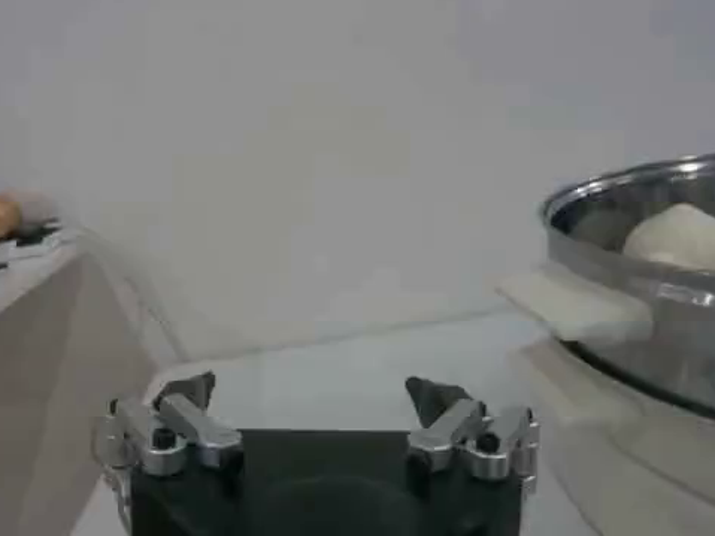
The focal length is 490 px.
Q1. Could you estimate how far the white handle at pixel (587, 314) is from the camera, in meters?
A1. roughly 0.255 meters

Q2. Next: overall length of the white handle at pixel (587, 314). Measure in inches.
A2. roughly 3.3 inches

